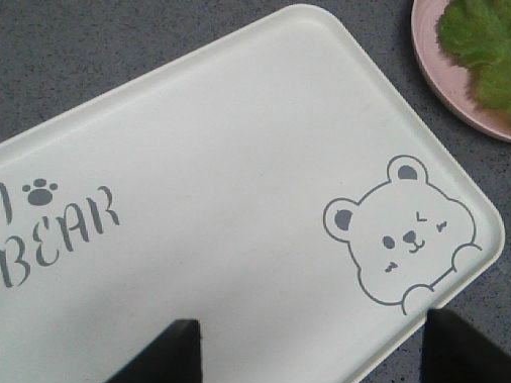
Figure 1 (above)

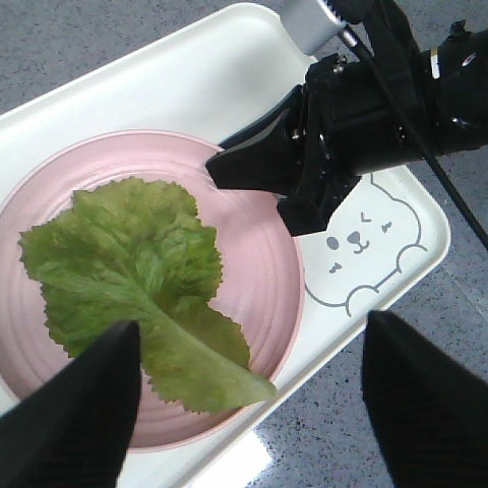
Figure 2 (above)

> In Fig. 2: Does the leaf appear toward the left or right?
left
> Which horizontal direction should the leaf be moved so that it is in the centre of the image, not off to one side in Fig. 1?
left
